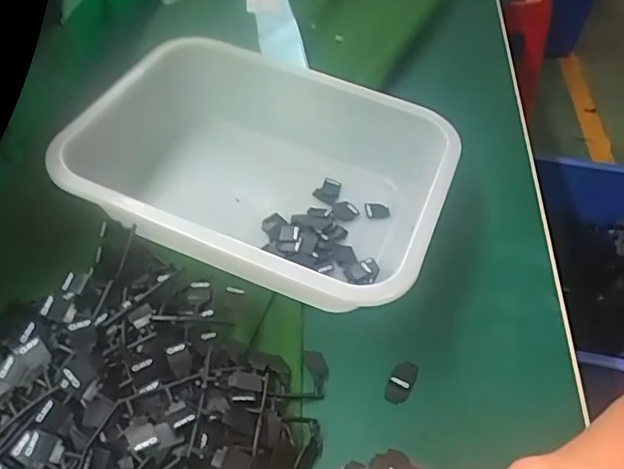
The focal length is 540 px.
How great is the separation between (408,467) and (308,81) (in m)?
0.285

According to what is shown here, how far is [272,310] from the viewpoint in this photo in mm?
353

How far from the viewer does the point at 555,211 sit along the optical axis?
111.2 cm

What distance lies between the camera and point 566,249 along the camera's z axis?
1.084 metres

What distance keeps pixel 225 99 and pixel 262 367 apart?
227 millimetres

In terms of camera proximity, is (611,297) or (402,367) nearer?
(402,367)

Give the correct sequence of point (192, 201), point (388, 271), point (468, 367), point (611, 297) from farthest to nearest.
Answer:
point (611, 297) → point (192, 201) → point (388, 271) → point (468, 367)

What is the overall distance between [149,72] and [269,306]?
215 mm

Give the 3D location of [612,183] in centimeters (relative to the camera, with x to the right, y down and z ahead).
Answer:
(62.6, -10.7, 111.9)

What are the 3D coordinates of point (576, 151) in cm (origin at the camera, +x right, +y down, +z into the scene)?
(81.6, -25.6, 165.9)

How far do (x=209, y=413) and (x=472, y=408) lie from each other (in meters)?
0.157

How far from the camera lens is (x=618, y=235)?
1131 mm

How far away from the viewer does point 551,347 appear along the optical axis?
1.141ft

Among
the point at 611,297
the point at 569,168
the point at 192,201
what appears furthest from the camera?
the point at 569,168

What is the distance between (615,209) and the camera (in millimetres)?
1132

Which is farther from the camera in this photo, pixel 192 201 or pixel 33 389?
pixel 192 201

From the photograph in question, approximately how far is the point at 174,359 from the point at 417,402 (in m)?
0.146

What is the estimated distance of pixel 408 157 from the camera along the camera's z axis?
0.421 metres

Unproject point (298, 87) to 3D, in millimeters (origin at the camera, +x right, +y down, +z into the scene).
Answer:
(-10, -117, 427)

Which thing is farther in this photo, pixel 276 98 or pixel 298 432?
pixel 276 98

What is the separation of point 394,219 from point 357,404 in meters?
0.153

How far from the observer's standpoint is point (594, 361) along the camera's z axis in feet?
2.694

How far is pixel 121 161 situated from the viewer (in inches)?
16.83
